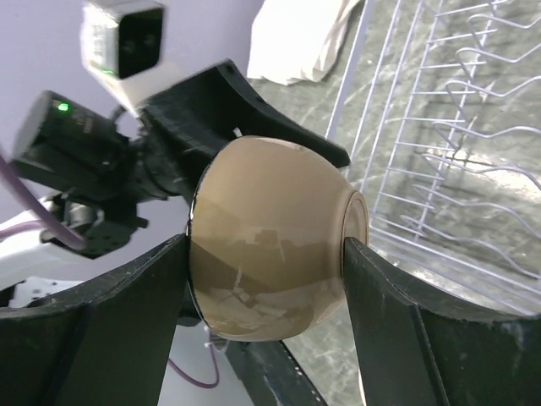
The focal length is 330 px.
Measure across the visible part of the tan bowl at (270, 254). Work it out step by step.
Real size ≈ 9.5 cm
Opposite edges: (262, 341), (291, 142)
Size in the image = √((291 − 262)² + (341 − 142)²) = 201 px
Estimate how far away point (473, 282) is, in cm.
31.8
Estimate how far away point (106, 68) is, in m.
0.206
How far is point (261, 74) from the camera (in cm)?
65.8
